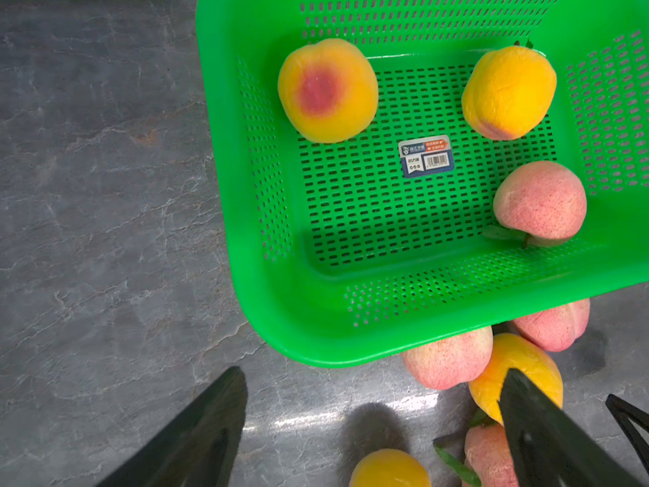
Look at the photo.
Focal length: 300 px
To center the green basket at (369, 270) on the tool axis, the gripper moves 2 millimeters to the right and 84 millimeters down.
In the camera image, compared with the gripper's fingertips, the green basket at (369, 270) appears higher.
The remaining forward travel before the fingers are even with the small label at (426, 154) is 233 millimeters.
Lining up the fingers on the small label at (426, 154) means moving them 59 millimeters to the right and 2 millimeters up.
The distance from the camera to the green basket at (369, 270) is 283 millimeters.
